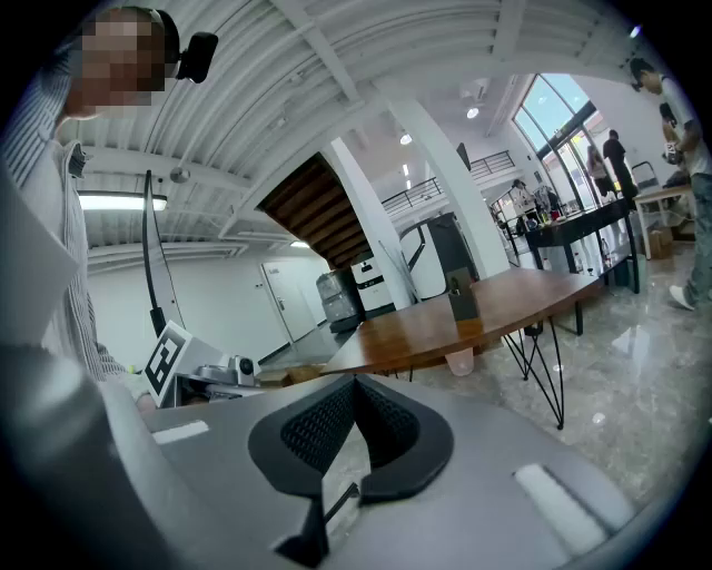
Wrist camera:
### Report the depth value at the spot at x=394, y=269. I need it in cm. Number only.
163.7

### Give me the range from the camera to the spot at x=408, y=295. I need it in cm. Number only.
183.0

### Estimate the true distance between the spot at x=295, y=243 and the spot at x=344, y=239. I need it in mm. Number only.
1431

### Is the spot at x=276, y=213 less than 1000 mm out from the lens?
no

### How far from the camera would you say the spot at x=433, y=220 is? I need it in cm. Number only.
158.5

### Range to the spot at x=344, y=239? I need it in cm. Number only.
322.8

